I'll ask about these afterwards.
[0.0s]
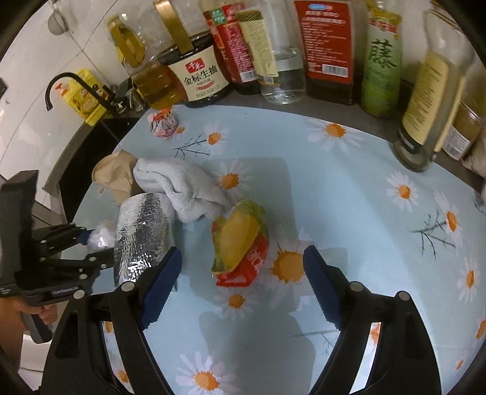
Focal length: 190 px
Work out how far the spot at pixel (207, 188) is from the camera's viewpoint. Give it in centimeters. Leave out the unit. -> 15.9
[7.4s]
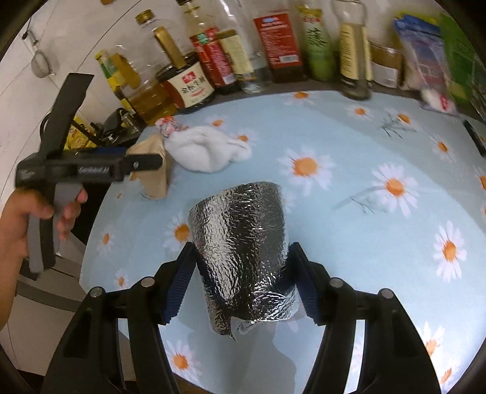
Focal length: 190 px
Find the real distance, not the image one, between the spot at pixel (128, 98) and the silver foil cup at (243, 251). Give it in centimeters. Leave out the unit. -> 44.8
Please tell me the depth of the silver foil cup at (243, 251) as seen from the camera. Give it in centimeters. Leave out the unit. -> 9.0
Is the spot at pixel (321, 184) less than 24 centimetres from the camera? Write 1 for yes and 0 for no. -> 1
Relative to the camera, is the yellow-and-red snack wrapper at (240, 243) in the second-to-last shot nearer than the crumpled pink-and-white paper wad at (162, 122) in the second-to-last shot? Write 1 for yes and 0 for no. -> 1
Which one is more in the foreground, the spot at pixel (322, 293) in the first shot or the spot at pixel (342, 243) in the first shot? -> spot at pixel (322, 293) in the first shot
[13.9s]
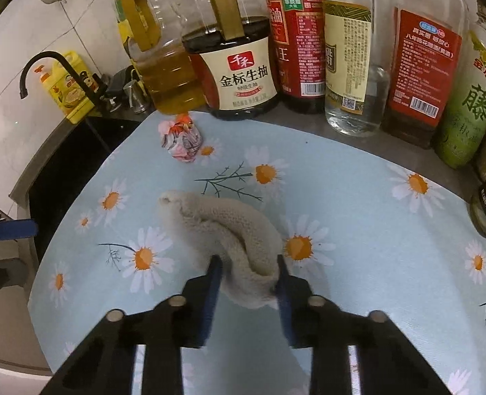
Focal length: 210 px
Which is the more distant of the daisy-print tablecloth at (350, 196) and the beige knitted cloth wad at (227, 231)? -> daisy-print tablecloth
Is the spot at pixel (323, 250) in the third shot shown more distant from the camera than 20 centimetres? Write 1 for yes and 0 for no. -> 0
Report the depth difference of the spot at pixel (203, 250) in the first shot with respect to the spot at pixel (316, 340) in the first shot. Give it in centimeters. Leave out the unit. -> 6.2
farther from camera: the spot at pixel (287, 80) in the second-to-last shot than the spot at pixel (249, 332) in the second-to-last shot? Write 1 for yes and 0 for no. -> 1
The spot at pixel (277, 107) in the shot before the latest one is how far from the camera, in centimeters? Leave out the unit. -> 26.3
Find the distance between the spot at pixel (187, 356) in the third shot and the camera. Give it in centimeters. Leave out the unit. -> 11.4
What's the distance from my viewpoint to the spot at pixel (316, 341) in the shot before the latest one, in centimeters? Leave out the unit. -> 11.0
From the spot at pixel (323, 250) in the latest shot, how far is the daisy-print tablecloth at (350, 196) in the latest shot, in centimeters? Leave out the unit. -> 5.2
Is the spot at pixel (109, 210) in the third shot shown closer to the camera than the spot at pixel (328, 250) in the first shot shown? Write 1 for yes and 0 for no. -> 0
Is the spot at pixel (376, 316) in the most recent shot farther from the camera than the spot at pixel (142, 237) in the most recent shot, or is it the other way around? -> spot at pixel (142, 237) in the most recent shot
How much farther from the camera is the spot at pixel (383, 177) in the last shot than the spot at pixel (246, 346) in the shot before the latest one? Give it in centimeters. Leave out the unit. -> 3.1
